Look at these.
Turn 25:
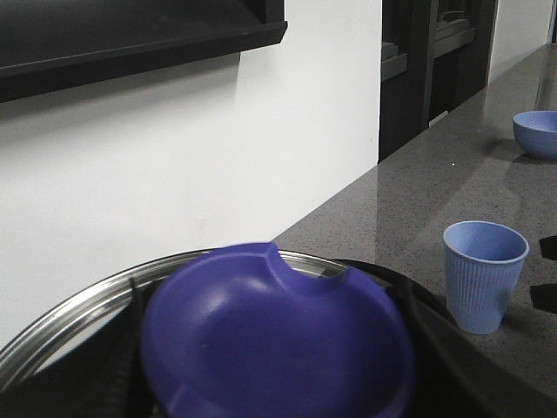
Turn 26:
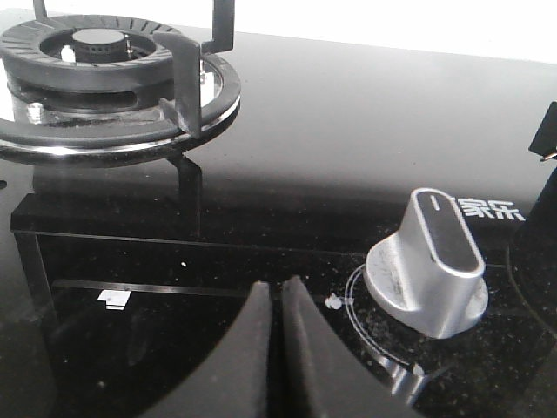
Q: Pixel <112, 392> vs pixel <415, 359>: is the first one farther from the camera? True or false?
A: False.
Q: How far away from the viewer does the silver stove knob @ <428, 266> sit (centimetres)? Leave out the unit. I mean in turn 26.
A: 14.0
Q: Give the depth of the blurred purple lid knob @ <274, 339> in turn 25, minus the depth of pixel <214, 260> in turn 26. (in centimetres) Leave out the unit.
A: -10.0
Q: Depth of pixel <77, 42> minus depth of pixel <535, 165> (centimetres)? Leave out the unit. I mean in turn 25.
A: -52.3
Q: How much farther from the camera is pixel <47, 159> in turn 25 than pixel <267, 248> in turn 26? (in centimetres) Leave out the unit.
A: 18.8
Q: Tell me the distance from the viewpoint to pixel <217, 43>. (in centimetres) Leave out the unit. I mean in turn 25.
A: 41.6
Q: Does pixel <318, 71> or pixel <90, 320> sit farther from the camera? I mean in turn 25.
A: pixel <318, 71>
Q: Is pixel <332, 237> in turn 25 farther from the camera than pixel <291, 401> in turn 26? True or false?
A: True.
